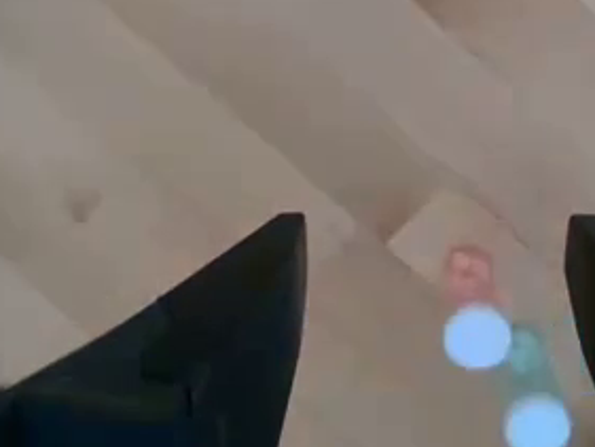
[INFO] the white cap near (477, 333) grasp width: 1.1 in.
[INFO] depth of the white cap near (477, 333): 10.6 in.
